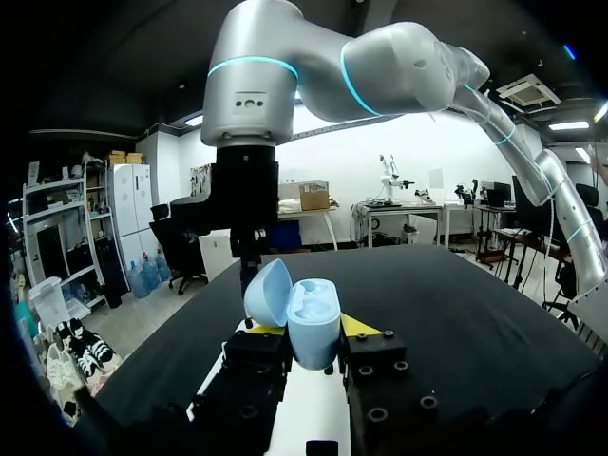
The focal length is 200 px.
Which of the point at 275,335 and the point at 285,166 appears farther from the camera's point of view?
the point at 285,166

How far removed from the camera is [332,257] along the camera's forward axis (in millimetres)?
591

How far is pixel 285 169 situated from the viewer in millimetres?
2959

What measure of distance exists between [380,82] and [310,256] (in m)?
0.54

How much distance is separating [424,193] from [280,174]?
209.9 centimetres

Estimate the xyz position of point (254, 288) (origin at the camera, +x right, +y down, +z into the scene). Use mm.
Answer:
(-30, 23, 90)

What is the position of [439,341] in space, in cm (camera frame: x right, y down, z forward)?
(16.1, 13.6, 20.5)

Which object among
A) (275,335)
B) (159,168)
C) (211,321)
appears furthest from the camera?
(159,168)

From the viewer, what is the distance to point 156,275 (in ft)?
6.93

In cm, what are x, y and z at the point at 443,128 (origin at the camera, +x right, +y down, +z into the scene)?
(217.7, -192.5, 259.5)

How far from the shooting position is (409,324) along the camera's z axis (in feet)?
0.84

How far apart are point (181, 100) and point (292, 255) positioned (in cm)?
341.6

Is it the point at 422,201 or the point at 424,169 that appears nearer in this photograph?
the point at 422,201

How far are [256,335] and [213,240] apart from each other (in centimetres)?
222.2

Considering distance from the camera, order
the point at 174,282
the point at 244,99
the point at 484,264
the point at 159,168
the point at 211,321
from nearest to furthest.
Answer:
the point at 244,99, the point at 211,321, the point at 484,264, the point at 174,282, the point at 159,168

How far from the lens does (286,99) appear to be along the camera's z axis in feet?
0.48

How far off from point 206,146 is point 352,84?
3797mm

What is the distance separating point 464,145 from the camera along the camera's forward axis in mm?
2606

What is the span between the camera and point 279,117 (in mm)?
149

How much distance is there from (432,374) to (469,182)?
12.547 feet

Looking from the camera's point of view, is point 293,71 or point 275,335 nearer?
point 275,335

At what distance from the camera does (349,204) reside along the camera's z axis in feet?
9.89

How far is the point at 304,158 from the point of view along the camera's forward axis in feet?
9.53
